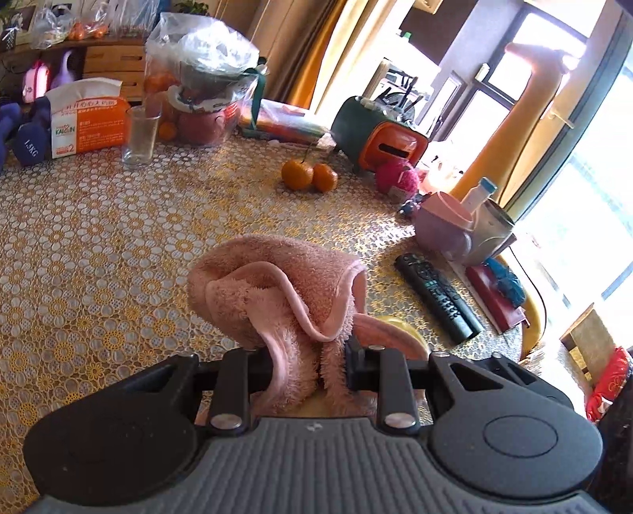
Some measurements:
At what distance from the camera does the lilac mug at (x=447, y=229) appear, in inches? -> 18
Which sits closer to the camera, the point at (x=149, y=291) or the fluffy pink cloth at (x=277, y=289), in this frame? -> fluffy pink cloth at (x=277, y=289)
Next: the bagged fruit bowl at (x=198, y=79) or the point at (x=449, y=174), which is closer to the camera? -> bagged fruit bowl at (x=198, y=79)
Compute the depth of the point at (x=491, y=255) in camera coordinates. In inches, please. -> 21
Please estimate how far the tissue box at (x=87, y=123) lies from the lilac mug at (x=447, y=229). In inches, please. -> 23
